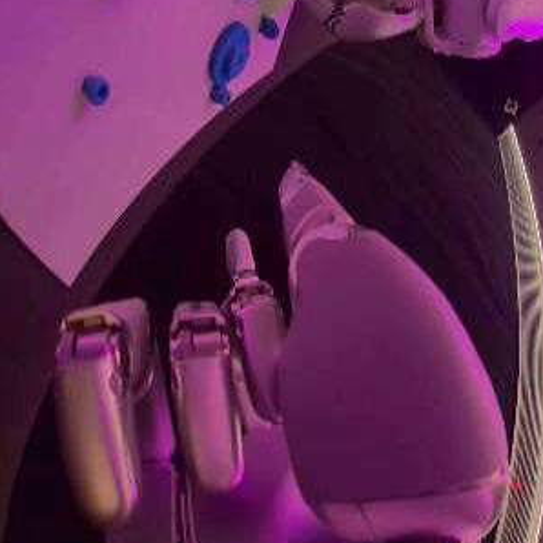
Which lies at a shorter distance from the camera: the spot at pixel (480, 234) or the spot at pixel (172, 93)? spot at pixel (172, 93)
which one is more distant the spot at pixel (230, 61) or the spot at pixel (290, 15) spot at pixel (290, 15)
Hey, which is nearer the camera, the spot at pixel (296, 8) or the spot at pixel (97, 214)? spot at pixel (97, 214)
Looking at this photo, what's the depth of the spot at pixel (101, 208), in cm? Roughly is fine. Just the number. 20
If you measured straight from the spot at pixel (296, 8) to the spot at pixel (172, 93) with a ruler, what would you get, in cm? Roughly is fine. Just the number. 25
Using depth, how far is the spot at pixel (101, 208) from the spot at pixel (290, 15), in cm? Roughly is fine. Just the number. 33
